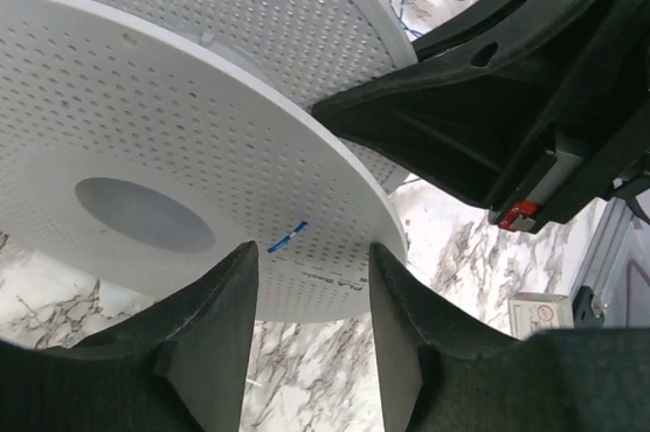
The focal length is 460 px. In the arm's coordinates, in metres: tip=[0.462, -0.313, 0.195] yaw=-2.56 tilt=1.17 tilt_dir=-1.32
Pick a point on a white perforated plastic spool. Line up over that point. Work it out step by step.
White perforated plastic spool: at (76, 91)
Where the gripper would land: (291, 255)
Offset right in the picture ≈ -0.072 m
Offset up in the picture ≈ 0.039 m
Picture right, in the arm's axes = (cos(yaw), sin(yaw)) = (cos(-2.56), sin(-2.56)) = (-0.836, -0.549)
Picture up, in the arm's axes = (-sin(yaw), cos(yaw)) = (0.549, -0.836)
Move = offset right × picture right + offset up × picture up = -0.072 × (-0.836, -0.549) + 0.039 × (0.549, -0.836) = (0.082, 0.007) m
Goal = tip + move = (0.462, -0.313) + (0.082, 0.007) = (0.544, -0.306) m
Distance to move = √(0.082² + 0.007²) = 0.082 m
Lined up before the move (within 0.02 m)? 0.082 ≥ 0.02, so no
